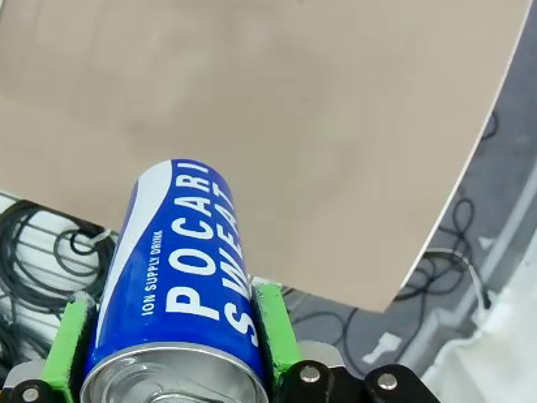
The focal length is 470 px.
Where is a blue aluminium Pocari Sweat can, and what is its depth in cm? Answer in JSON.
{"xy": [174, 390], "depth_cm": 10.9}
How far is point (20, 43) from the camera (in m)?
0.393
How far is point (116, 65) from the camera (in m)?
0.403
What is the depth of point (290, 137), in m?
0.429
